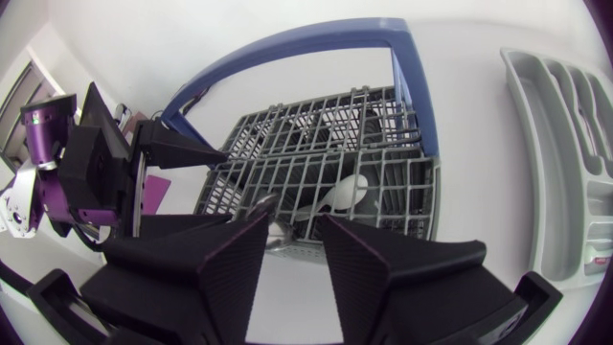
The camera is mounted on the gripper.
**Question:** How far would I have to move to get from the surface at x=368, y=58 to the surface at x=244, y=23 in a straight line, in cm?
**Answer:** 50.2

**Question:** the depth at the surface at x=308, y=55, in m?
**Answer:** 0.593

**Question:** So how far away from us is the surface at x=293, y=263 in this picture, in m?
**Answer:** 0.252

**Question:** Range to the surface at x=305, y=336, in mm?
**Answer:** 187

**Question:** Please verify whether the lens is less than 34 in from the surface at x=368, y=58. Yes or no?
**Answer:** yes

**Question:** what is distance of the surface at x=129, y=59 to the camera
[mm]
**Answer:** 1045

